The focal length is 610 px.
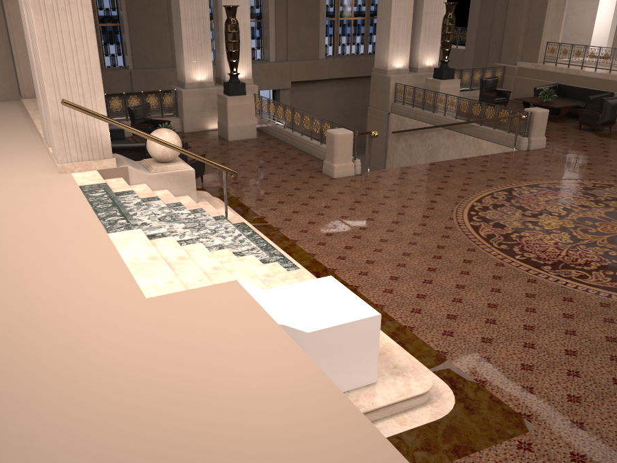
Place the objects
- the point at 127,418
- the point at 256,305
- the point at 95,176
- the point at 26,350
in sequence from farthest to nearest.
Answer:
1. the point at 95,176
2. the point at 256,305
3. the point at 26,350
4. the point at 127,418

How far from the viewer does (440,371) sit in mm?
5502

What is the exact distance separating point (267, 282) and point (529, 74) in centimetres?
1544

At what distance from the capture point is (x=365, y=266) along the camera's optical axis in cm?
769

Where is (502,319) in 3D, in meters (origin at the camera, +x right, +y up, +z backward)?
(2.07, -0.94, -6.44)

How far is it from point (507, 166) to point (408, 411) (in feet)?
27.5

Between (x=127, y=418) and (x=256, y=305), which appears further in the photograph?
(x=256, y=305)

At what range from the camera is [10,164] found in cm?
843

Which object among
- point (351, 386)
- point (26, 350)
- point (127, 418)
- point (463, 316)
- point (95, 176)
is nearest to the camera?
point (127, 418)

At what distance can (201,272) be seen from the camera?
5514mm

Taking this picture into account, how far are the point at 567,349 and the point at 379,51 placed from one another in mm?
13301

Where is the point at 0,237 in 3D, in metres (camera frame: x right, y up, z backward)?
(-3.03, -0.05, -5.92)

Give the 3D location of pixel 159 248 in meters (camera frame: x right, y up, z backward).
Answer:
(-1.48, -0.17, -6.04)

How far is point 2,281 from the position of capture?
16.3ft

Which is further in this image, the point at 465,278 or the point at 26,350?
the point at 465,278

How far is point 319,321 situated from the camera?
4.72 m

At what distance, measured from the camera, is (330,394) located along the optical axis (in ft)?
11.7

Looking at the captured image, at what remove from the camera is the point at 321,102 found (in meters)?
24.7

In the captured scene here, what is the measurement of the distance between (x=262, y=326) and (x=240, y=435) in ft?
3.95

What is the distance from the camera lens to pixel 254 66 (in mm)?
22297

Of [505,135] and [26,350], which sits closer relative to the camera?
[26,350]

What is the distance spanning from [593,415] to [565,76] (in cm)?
1499

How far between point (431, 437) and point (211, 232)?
11.9ft
